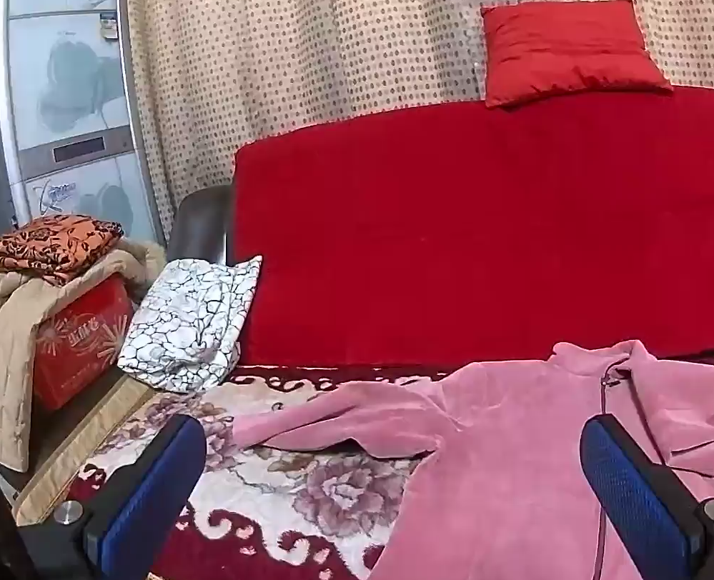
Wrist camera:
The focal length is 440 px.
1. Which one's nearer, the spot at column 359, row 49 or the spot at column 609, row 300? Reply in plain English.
Looking at the spot at column 359, row 49 and the spot at column 609, row 300, the camera sits closer to the spot at column 609, row 300.
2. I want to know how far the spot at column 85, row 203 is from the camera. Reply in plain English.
From the lens, the spot at column 85, row 203 is about 109.2 centimeters away.
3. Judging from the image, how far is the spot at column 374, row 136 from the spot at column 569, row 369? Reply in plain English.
The actual distance between the spot at column 374, row 136 and the spot at column 569, row 369 is close to 62.2 centimeters.
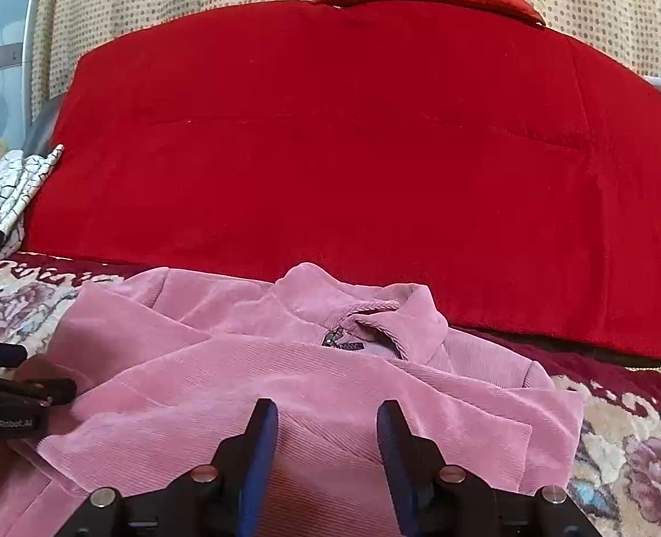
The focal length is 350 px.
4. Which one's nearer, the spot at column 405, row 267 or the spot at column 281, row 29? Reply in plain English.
Looking at the spot at column 405, row 267 and the spot at column 281, row 29, the camera sits closer to the spot at column 405, row 267.
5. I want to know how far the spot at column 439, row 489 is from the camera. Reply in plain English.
From the lens, the spot at column 439, row 489 is about 6.7 centimeters away.
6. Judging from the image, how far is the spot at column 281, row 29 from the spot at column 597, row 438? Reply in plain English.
The actual distance between the spot at column 281, row 29 and the spot at column 597, row 438 is close to 68.7 centimeters.
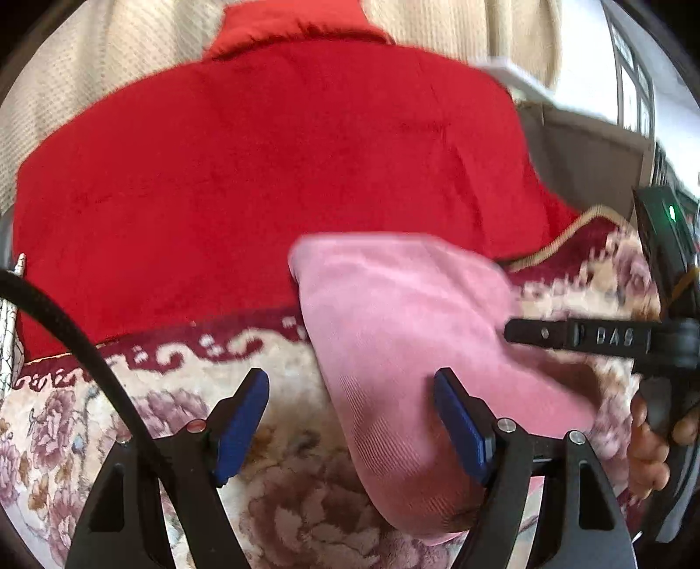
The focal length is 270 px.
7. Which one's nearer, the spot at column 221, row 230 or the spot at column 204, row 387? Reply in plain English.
Looking at the spot at column 221, row 230 and the spot at column 204, row 387, the camera sits closer to the spot at column 204, row 387.
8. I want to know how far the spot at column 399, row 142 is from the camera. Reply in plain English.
From the lens, the spot at column 399, row 142 is about 39.4 centimeters away.
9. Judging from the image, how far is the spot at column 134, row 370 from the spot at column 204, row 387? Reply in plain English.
The actual distance between the spot at column 134, row 370 and the spot at column 204, row 387 is close to 10.7 centimeters.
